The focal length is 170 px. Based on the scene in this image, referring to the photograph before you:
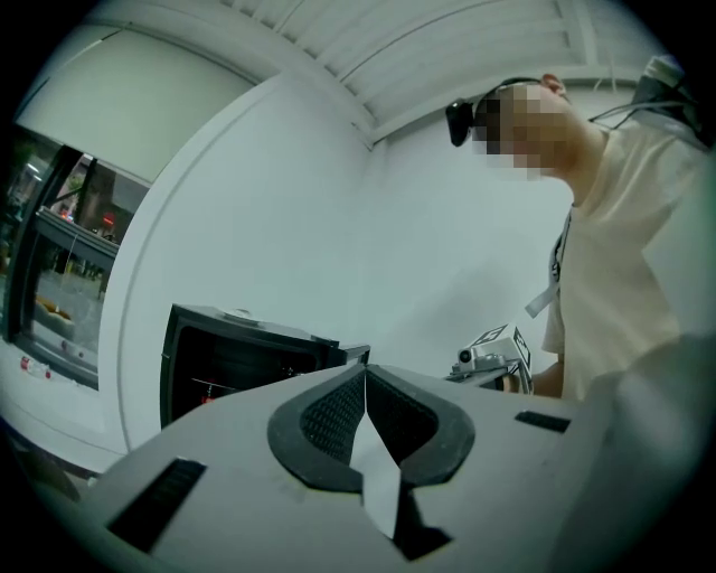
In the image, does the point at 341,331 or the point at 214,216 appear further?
the point at 341,331

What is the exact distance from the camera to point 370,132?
4.069 ft

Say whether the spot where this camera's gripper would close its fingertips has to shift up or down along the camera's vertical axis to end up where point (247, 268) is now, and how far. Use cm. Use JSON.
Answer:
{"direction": "up", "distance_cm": 12.5}

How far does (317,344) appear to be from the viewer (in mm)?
381

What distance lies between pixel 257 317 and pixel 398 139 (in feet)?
5.51

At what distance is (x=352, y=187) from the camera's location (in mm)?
1125

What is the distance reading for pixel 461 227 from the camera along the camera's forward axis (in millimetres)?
669

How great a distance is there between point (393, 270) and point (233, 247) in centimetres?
72.9

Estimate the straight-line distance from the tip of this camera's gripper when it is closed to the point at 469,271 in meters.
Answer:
0.65

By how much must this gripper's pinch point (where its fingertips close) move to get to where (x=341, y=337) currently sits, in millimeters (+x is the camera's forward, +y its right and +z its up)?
(769, -108, -229)

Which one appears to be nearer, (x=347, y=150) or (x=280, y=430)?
(x=280, y=430)

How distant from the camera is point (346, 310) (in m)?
0.92

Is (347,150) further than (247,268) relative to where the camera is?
Yes

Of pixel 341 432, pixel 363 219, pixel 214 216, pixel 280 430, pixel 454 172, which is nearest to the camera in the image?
pixel 280 430

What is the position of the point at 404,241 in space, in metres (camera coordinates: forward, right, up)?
(0.835, 0.225, 0.223)

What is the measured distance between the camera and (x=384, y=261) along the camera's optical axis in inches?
34.32

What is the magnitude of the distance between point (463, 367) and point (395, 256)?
68.7 centimetres

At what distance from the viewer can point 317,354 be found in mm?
377

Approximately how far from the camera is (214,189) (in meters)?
0.52

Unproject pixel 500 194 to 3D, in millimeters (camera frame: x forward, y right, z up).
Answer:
(584, 638, 413)

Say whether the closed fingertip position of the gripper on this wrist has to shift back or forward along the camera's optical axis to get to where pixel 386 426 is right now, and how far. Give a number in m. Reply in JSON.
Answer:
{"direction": "back", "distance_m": 0.030}

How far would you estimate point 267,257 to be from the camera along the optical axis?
2.319 feet

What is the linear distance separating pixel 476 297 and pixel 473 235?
0.27 m

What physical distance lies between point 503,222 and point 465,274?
11.20 inches

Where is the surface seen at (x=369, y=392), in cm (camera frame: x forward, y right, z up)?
(9.8, 0.6, -6.9)

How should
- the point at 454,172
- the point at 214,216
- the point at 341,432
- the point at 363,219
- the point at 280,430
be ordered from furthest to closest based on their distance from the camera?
the point at 363,219 > the point at 454,172 > the point at 214,216 > the point at 341,432 > the point at 280,430

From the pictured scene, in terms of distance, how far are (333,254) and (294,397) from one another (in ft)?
3.13
